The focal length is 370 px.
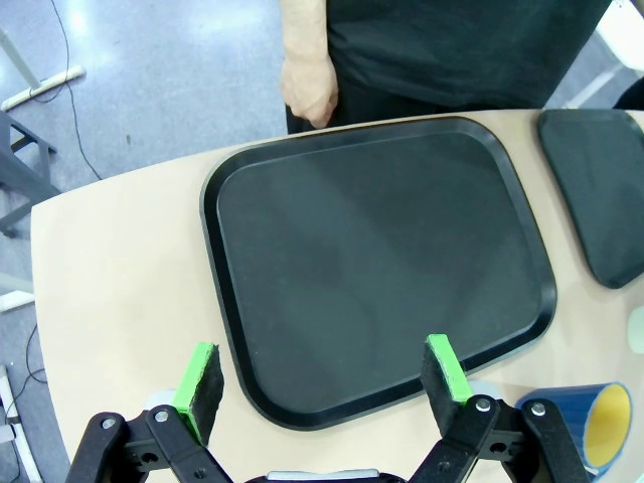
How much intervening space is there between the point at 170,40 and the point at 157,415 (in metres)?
1.80

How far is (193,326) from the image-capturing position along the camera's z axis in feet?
1.00

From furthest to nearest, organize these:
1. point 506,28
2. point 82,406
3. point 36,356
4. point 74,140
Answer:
1. point 74,140
2. point 36,356
3. point 506,28
4. point 82,406

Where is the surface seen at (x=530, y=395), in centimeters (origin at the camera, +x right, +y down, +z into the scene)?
(22.4, 15.7, 32.1)

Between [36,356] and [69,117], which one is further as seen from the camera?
[69,117]

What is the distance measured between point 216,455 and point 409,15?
1.543 feet

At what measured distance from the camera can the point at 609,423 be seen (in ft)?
0.79

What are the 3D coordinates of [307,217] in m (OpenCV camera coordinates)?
(-0.013, -0.029, 0.342)

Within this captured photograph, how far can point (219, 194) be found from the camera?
1.102 ft

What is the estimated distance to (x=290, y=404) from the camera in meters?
0.30

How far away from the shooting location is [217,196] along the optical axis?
13.19 inches

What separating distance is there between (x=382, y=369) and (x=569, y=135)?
1.420ft

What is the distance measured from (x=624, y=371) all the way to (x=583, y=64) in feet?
8.18

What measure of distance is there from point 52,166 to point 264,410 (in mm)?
1480

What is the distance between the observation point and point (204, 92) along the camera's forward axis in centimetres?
136.1

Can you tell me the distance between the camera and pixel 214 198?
33.2 centimetres

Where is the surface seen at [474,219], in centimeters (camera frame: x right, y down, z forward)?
(16.6, -3.1, 36.9)

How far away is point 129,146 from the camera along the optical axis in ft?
4.14

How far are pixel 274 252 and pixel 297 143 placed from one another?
0.11 m

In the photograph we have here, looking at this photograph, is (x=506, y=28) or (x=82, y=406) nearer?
(x=82, y=406)

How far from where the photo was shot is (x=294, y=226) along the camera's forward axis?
0.34 m

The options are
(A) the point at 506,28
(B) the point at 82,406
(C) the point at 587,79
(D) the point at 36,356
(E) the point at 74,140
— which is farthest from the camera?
(C) the point at 587,79

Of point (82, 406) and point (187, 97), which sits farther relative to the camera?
point (187, 97)
